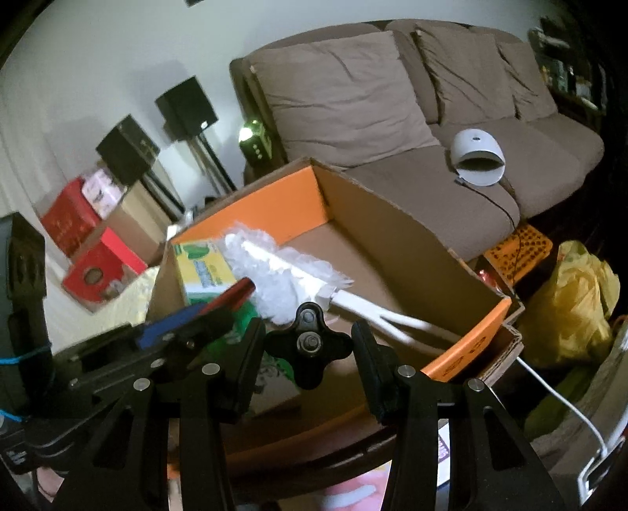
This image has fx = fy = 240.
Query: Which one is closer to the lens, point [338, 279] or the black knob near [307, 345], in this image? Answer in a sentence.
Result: For point [338, 279] versus the black knob near [307, 345], closer to the camera is the black knob near [307, 345].
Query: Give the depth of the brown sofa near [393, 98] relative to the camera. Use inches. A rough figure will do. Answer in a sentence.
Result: Seen from the camera, the brown sofa near [393, 98] lies at a depth of 26 inches.
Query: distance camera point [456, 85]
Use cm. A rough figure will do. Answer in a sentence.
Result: Point [456, 85] appears at a camera distance of 65 centimeters.
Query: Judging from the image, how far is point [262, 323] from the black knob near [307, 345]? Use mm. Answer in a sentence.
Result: A string stretched from point [262, 323] to the black knob near [307, 345] would measure 25 millimeters.
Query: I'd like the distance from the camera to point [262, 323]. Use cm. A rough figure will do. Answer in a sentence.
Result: From where the picture was taken, point [262, 323] is about 12 centimeters away.
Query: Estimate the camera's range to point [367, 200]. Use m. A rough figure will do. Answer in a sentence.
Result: Seen from the camera, point [367, 200] lies at a depth of 0.23 meters.
